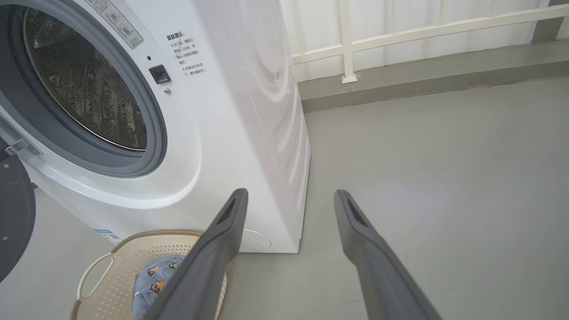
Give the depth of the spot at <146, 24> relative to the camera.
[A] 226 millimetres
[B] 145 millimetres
[A]
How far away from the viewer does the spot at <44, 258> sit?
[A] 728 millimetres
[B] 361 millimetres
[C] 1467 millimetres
[A]
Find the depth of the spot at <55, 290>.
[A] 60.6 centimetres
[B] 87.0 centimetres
[A]
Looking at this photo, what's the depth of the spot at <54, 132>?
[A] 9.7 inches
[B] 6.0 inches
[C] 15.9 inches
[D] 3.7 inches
[C]
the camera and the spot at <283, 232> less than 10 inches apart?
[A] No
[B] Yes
[A]
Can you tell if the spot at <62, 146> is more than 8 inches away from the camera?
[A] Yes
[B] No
[A]
